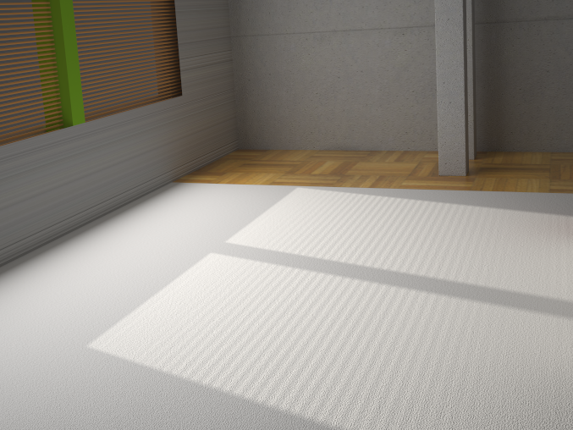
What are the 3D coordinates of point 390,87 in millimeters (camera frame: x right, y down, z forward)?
(922, -1128, 6595)

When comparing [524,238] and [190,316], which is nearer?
[190,316]

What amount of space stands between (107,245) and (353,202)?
65.4 inches

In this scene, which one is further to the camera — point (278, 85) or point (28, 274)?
point (278, 85)

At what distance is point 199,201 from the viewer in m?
5.34

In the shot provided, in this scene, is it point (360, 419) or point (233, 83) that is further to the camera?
point (233, 83)

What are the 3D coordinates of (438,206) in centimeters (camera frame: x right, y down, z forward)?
(98, -6, 487)

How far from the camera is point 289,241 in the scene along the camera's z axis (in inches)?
171

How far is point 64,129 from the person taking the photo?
15.2 ft

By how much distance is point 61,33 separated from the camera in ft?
15.0

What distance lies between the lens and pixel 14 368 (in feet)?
9.70

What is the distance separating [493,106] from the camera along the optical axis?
6350mm

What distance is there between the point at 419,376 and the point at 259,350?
0.63 meters

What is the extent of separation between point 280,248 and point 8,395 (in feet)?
5.99

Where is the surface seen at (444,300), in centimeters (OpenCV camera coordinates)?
(70, 37, 339)

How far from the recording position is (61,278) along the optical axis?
3.94 meters

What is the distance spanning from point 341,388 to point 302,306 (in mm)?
753

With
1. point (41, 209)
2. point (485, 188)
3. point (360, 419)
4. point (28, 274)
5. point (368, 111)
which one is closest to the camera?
point (360, 419)

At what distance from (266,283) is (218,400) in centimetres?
112

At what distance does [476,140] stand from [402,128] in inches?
25.4

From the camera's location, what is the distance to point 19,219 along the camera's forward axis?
14.0ft

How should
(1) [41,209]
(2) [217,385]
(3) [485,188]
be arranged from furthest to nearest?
(3) [485,188] → (1) [41,209] → (2) [217,385]

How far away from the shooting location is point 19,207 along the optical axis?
169 inches
